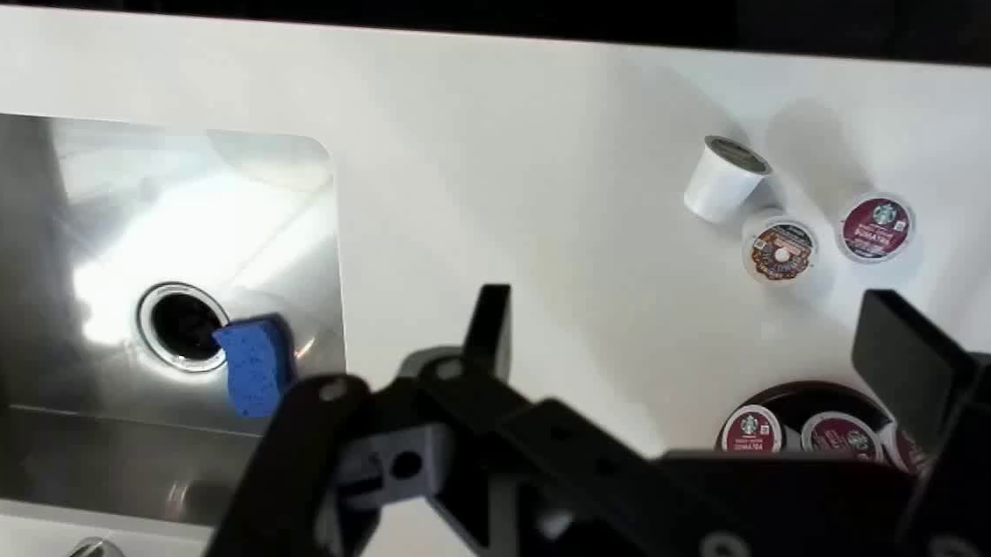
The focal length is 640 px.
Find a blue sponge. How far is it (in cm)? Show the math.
Position in the image: (255, 367)
Endpoints: (227, 374), (294, 357)
Span in the image = sqrt((294 - 227)^2 + (374 - 357)^2) = 69 px
Real span: about 8.4 cm
Distance = focal length * real span / span in the image = 640 * 8.4 / 69 = 77.9 cm
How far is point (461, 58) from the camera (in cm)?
46.1
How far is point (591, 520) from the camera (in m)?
0.078
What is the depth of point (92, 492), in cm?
74.9
